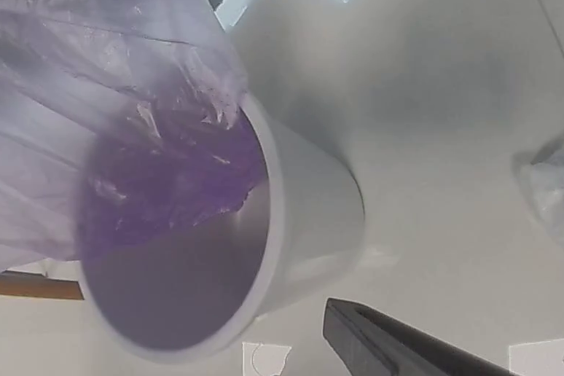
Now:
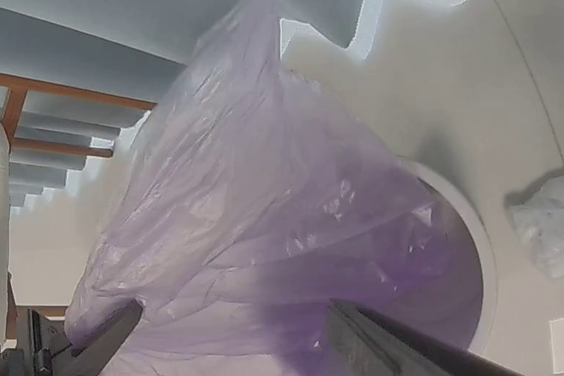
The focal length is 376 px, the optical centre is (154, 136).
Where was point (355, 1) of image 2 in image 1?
out of view
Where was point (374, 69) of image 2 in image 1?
[360, 7]
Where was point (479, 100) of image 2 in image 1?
[485, 44]
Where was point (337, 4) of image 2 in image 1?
out of view
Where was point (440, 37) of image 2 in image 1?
out of view
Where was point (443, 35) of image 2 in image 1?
out of view
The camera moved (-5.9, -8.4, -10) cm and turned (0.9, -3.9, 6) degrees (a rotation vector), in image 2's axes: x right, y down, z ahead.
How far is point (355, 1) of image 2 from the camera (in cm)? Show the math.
Match in image 1: out of view, so can't triangulate
Depth by eye ≈ 49.6 cm
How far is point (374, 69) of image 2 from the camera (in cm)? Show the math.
Match in image 1: (360, 7)
Lens distortion: too large to triangulate
Depth by eye ≈ 51.6 cm
